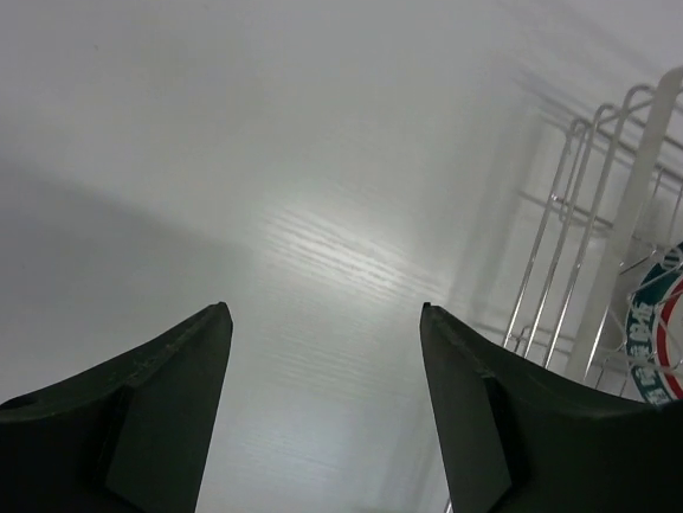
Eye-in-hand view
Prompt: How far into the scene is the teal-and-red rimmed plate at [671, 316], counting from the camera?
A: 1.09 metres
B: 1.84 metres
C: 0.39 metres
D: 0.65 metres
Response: C

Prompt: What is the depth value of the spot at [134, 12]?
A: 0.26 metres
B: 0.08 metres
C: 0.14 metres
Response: A

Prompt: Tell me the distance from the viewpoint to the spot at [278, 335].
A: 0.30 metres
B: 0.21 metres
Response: A

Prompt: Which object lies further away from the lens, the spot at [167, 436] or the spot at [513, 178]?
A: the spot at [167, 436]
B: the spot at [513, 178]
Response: B

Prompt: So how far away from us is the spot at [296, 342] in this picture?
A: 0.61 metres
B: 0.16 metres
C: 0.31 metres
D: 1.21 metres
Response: C

